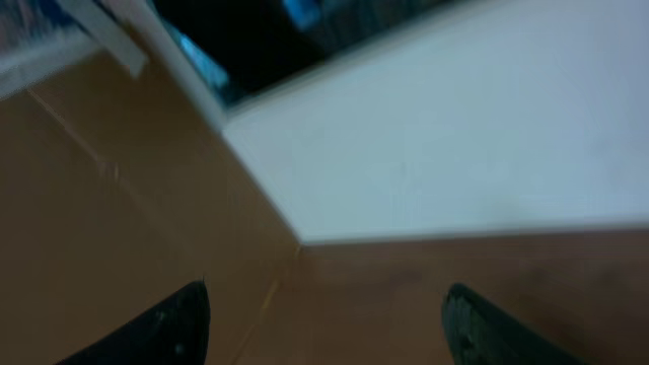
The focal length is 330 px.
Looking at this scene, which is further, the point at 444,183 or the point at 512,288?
the point at 444,183

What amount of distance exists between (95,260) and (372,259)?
485mm

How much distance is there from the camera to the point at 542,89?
16.42 inches

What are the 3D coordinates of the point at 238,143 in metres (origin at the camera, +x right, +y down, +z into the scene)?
(-0.191, -0.085, 0.717)

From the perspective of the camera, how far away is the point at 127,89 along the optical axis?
1.789 feet

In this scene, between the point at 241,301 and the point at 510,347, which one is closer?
the point at 510,347

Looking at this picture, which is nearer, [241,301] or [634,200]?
[634,200]

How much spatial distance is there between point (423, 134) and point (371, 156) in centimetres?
10.5

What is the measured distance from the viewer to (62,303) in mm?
448

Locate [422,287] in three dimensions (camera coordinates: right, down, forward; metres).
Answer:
(0.166, 0.182, 0.571)

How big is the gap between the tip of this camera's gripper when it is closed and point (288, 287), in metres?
0.688

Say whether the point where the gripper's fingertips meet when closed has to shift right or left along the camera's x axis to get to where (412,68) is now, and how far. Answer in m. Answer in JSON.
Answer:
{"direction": "right", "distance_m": 0.122}

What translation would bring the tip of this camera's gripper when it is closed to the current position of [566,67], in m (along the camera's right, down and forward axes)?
(0.288, -0.172, 0.296)

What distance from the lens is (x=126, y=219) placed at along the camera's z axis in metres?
0.525

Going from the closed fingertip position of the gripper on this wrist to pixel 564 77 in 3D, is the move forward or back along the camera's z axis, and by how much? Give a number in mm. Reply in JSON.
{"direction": "forward", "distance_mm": 303}

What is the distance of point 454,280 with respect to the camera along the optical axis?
55.0 cm

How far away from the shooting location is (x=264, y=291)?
2.407 feet

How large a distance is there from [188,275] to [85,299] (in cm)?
15.9

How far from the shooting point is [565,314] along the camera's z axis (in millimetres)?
429

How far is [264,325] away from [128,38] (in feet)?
1.970

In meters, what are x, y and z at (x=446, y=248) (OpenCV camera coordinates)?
(0.222, 0.122, 0.609)

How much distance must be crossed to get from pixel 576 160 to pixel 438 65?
0.234 meters

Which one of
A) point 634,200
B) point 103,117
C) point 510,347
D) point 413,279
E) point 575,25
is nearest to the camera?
point 510,347

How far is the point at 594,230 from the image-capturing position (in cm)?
49.4

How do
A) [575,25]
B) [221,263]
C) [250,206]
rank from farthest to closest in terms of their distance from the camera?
[250,206], [221,263], [575,25]

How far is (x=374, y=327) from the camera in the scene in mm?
557

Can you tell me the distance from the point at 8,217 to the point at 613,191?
2.661 ft
